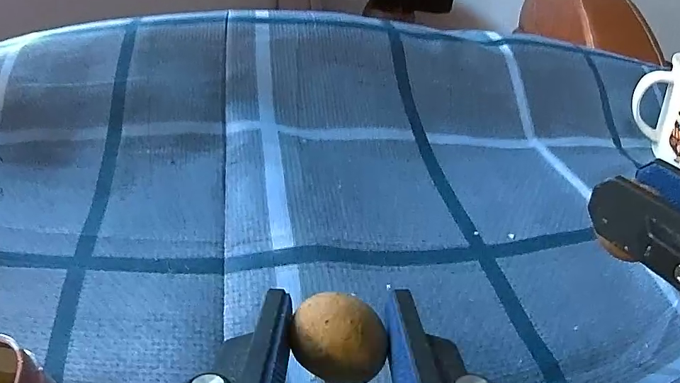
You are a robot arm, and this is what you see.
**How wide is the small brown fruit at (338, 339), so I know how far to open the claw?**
2.5 centimetres

